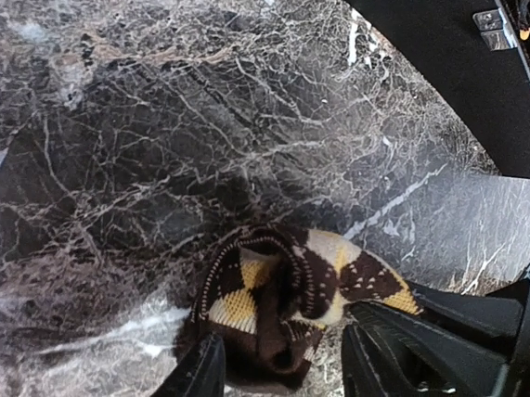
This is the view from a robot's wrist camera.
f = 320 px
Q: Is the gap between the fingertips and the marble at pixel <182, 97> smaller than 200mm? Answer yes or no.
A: yes
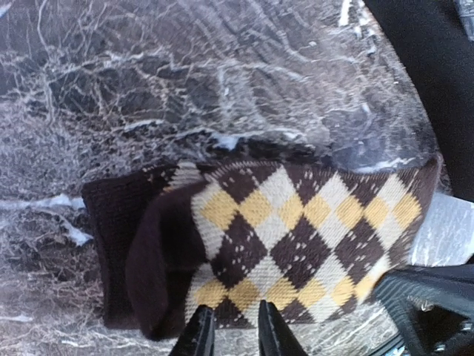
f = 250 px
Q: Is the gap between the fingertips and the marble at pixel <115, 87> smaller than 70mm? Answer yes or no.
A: no
